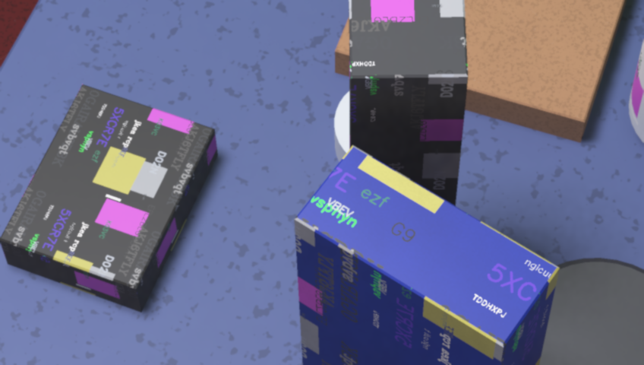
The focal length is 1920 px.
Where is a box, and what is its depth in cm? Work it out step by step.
Location: (110, 198)
Endpoints: (66, 284), (151, 108)
Size in the image = sqrt((151 - 66)^2 + (284 - 108)^2) = 195 px
Physical size ≈ 9.2 cm
Distance from the camera = focal length * physical size / size in the image = 1920 * 9.2 / 195 = 90.6 cm
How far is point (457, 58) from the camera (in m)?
0.72
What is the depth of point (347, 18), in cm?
95.6
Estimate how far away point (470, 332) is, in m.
0.69
